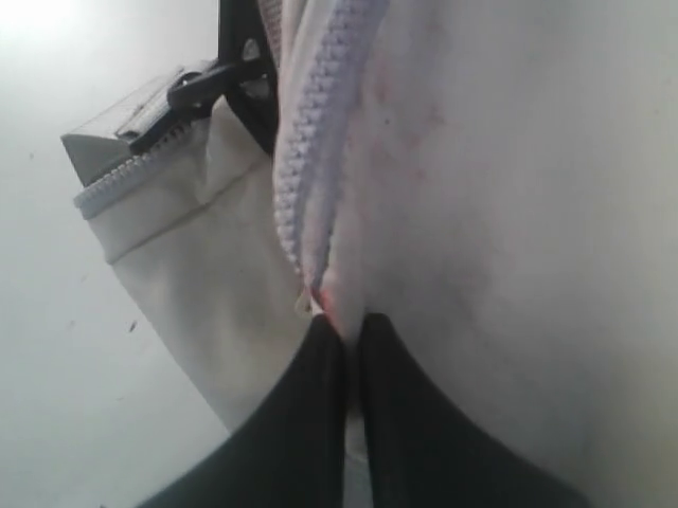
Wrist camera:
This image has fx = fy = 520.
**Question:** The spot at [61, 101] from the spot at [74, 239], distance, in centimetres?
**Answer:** 8.4 centimetres.

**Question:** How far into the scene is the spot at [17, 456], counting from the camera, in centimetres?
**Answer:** 23.5 centimetres.

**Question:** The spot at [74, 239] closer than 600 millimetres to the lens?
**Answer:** Yes.

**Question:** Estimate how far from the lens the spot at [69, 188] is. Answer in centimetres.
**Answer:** 27.3 centimetres.

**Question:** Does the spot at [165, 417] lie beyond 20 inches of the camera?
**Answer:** No.

